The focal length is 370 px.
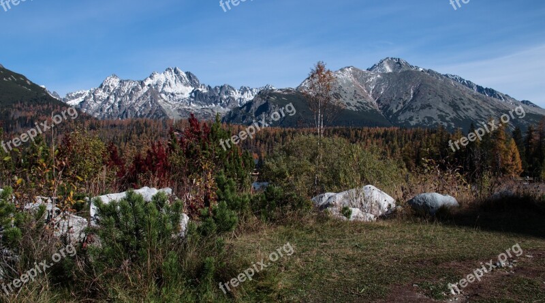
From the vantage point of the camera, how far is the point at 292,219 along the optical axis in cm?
797

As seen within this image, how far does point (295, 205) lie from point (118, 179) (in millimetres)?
8564

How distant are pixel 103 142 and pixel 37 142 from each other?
739 cm

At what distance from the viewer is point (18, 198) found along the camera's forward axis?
539 cm

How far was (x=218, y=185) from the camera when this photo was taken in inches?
299

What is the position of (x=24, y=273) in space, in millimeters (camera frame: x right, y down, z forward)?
(-2750, 1347, 4133)

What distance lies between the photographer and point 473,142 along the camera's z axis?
60.7 meters

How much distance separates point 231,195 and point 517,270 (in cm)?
467

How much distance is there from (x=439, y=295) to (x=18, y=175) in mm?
7298

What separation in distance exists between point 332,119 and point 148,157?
9.90m

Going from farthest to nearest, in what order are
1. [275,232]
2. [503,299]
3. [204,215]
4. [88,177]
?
[88,177]
[275,232]
[204,215]
[503,299]

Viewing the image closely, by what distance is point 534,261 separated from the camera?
5188 millimetres

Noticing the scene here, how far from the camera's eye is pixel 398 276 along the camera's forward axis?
4730 mm

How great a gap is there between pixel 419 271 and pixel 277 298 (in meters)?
1.96

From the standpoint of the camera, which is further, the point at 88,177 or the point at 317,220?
the point at 88,177

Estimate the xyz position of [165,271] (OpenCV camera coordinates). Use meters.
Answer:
(-1.17, 1.31, 4.09)

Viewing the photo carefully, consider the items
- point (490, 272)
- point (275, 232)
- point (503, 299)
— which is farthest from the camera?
point (275, 232)

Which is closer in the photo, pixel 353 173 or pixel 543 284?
pixel 543 284

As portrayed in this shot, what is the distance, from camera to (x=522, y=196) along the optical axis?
30.5ft

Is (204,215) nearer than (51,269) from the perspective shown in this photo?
No

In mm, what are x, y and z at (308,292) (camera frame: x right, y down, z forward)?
(415, 1632, 4328)

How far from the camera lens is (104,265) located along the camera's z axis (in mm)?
4133

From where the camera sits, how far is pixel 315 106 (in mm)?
19625
